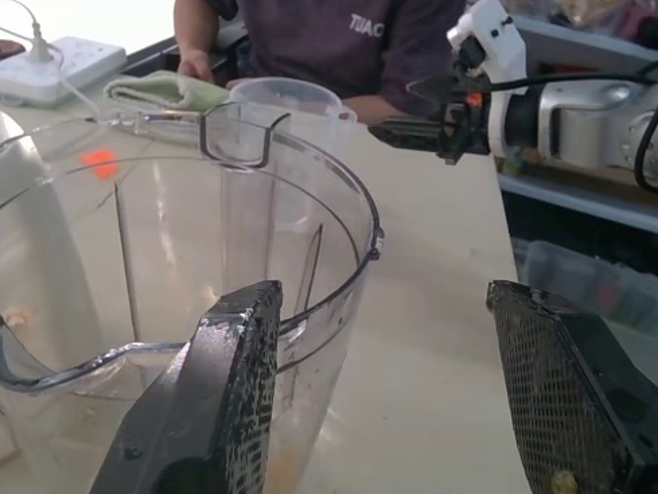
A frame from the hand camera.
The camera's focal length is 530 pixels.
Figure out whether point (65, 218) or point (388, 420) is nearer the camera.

point (65, 218)

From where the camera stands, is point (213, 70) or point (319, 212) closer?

point (319, 212)

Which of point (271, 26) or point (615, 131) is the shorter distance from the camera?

point (615, 131)

